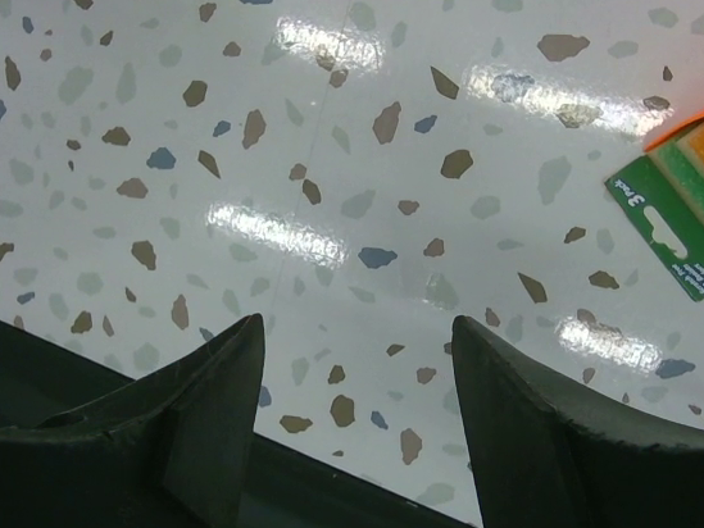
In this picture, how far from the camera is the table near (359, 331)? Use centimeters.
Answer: The camera is 26.7cm from the table near (359, 331).
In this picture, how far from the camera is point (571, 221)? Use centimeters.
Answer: The camera is 22.9cm from point (571, 221).
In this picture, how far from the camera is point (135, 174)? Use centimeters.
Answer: The camera is 29.1cm from point (135, 174).
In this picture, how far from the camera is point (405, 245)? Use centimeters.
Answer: The camera is 25.2cm from point (405, 245).
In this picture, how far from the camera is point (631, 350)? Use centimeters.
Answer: The camera is 23.0cm from point (631, 350).
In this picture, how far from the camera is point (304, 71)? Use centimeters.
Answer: The camera is 25.3cm from point (304, 71).
